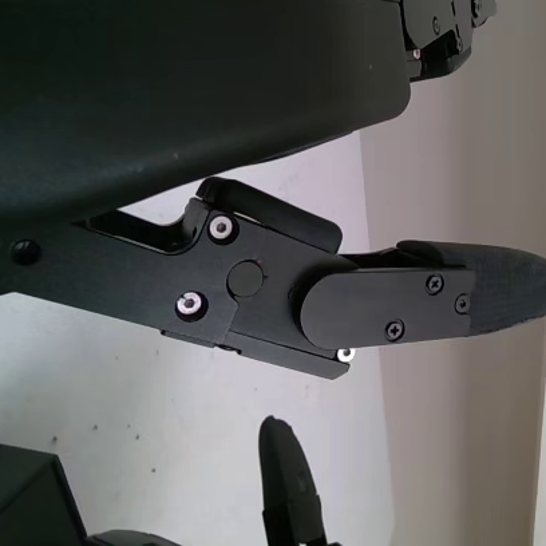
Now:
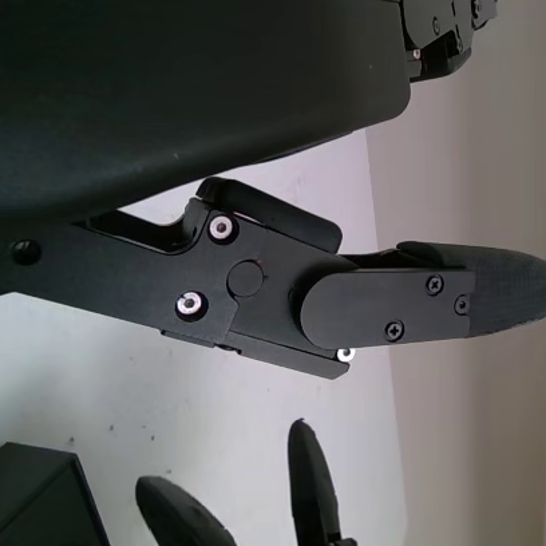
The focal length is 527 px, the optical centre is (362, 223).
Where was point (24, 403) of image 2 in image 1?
[6, 403]
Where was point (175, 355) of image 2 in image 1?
[162, 354]
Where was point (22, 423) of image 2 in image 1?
[3, 423]
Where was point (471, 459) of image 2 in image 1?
[459, 458]
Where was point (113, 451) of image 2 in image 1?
[97, 450]
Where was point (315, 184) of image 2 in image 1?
[307, 182]
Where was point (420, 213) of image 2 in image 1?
[413, 213]
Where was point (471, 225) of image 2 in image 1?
[463, 226]
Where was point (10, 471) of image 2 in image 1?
out of view
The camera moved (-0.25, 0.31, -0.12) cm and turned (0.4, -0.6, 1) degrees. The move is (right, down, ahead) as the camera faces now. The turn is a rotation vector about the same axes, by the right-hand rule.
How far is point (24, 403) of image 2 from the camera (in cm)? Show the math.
Match in image 1: (6, 403)
Lens distortion: small
Corrected for the turn = (6, 403) rotated by (-0.4, 0.6, -1) degrees = (16, 412)
Shift in y = 412 - 403 = 9 px, too small to triangulate
Depth: about 21.4 cm
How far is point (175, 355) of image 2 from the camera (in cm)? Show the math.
Match in image 1: (162, 354)
Lens distortion: small
Corrected for the turn = (162, 354) rotated by (-0.4, 0.6, -1) degrees = (170, 361)
Shift in y = 361 - 355 = 6 px, too small to triangulate
Depth: about 30.9 cm
